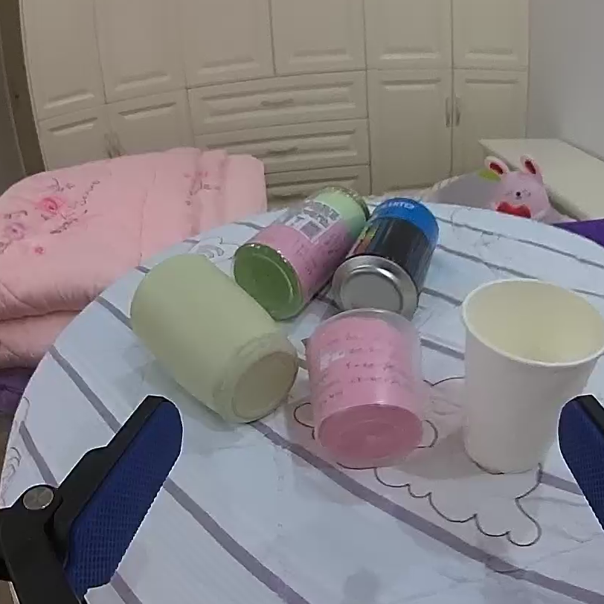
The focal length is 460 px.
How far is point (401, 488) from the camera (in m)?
0.217
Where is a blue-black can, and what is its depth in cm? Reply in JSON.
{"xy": [383, 273], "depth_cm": 31.4}
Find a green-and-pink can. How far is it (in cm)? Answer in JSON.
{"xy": [296, 253], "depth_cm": 33.2}
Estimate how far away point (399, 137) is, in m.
2.044
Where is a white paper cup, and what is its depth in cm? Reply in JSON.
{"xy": [535, 337], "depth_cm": 23.5}
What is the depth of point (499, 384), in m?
0.191
